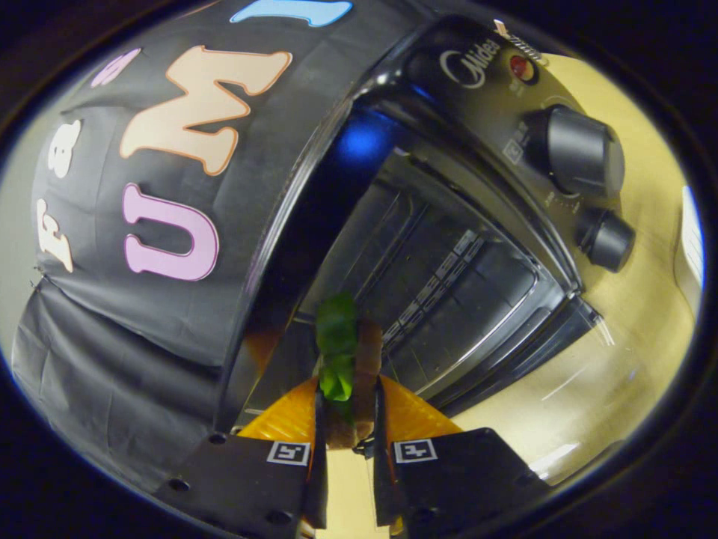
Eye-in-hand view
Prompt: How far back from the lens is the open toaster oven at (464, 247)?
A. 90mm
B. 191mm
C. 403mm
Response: B.

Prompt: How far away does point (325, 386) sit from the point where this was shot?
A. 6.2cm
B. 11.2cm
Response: B.

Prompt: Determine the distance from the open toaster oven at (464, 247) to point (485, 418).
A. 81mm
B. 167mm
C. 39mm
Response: B.

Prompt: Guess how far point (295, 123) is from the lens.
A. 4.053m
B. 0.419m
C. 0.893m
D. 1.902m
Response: B.

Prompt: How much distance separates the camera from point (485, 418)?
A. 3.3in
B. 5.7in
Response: B.

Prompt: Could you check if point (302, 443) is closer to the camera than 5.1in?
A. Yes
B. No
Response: A.

